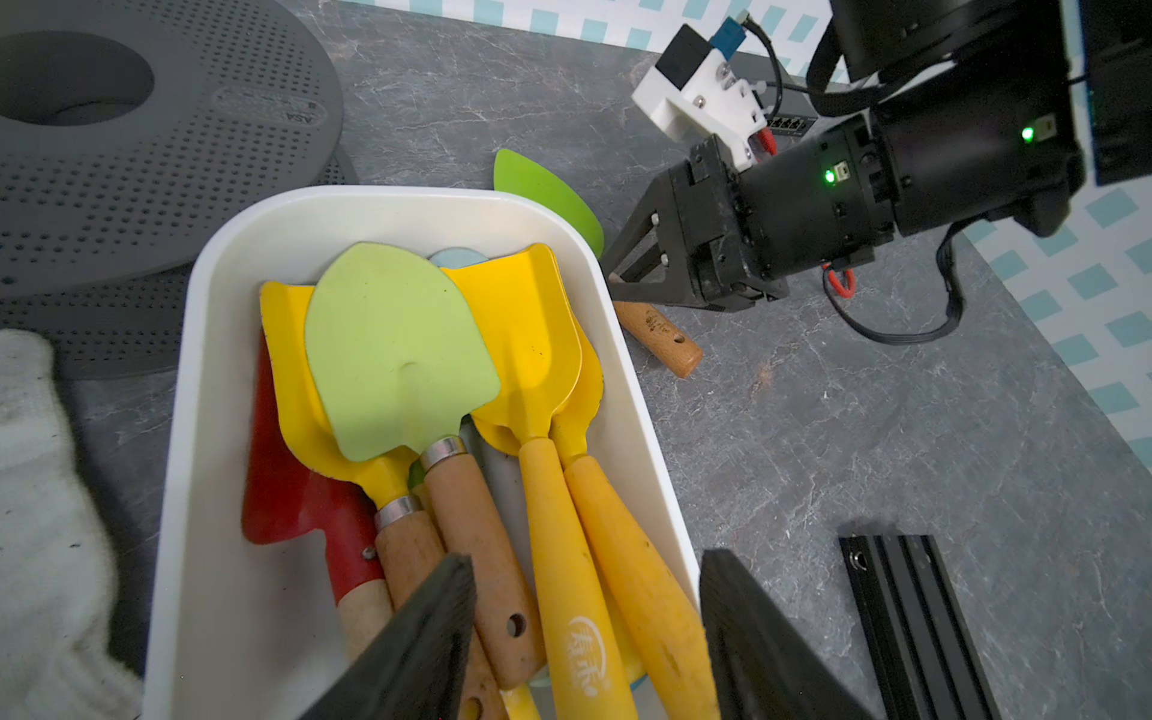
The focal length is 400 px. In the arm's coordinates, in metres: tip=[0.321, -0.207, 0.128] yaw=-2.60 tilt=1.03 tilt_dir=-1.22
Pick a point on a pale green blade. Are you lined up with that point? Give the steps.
Pale green blade: at (402, 366)
Where the gripper would land if it went straight down: (527, 585)
Error right in the picture ≈ -0.062 m
Error up in the picture ≈ 0.082 m
Picture right, in the arm's axes = (cos(yaw), sin(yaw)) = (cos(-2.60), sin(-2.60)) = (-0.857, -0.516)
Picture up, in the arm's axes = (-sin(yaw), cos(yaw)) = (0.516, -0.857)
Move = error right × picture right + error up × picture up = -0.062 × (-0.857, -0.516) + 0.082 × (0.516, -0.857) = (0.095, -0.038) m
Goal = tip + move = (0.321, -0.207) + (0.095, -0.038) = (0.416, -0.245) m
Length of the move = √(0.095² + (-0.038)²) = 0.102 m
Lined up (within 0.02 m)? 0.102 ≥ 0.02, so no
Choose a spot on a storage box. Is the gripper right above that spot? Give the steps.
Storage box: at (246, 643)
Where the gripper would land if it went straight down: (527, 585)
Error right in the picture ≈ -0.093 m
Error up in the picture ≈ -0.017 m
Picture right, in the arm's axes = (cos(yaw), sin(yaw)) = (cos(-2.60), sin(-2.60)) = (-0.857, -0.516)
Picture up, in the arm's axes = (-sin(yaw), cos(yaw)) = (0.516, -0.857)
Move = error right × picture right + error up × picture up = -0.093 × (-0.857, -0.516) + (-0.017) × (0.516, -0.857) = (0.071, 0.063) m
Goal = tip + move = (0.321, -0.207) + (0.071, 0.063) = (0.392, -0.144) m
Length of the move = √(0.071² + 0.063²) = 0.095 m
Lined up (within 0.02 m)? 0.095 ≥ 0.02, so no
